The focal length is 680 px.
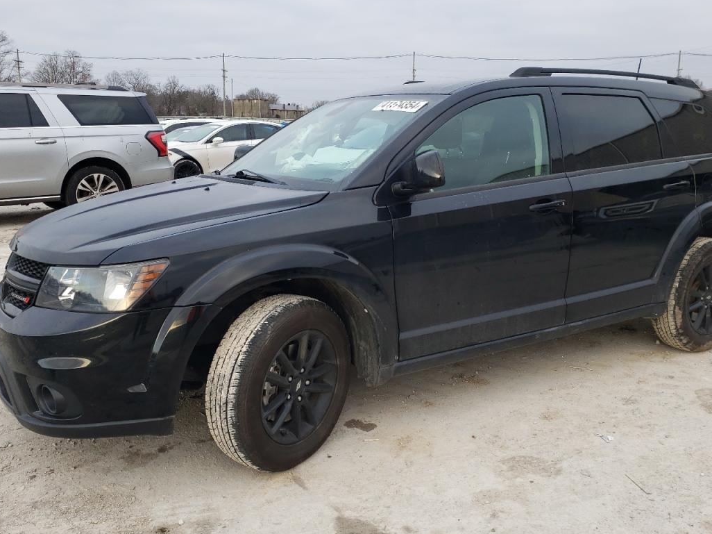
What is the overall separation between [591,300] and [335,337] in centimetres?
163

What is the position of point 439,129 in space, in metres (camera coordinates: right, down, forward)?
(0.42, -0.68, 3.35)

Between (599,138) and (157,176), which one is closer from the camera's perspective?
(599,138)

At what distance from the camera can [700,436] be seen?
3.35 m

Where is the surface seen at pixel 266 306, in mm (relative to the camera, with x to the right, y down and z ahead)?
(-377, 167, 2881)

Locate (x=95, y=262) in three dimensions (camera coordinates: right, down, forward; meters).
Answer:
(-1.01, -0.02, 2.64)

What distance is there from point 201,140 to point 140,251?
423 inches

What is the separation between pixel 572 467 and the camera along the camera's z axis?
3.07 metres

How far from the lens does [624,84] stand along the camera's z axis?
413cm

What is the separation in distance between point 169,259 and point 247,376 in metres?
0.56

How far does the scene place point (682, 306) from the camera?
4.25 m

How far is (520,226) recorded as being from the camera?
3478 mm

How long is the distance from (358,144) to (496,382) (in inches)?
65.0

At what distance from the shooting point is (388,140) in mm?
3273

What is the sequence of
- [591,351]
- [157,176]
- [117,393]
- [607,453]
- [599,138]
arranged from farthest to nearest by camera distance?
[157,176] → [591,351] → [599,138] → [607,453] → [117,393]

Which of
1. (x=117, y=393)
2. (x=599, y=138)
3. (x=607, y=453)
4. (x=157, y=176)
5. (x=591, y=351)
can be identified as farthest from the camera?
(x=157, y=176)

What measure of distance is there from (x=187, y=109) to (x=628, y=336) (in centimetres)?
6640

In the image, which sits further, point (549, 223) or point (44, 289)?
point (549, 223)

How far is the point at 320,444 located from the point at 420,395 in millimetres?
908

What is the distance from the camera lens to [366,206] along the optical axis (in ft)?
10.2

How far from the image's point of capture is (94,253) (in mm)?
2670

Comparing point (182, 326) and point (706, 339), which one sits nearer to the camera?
point (182, 326)

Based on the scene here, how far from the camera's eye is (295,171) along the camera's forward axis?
3538 millimetres
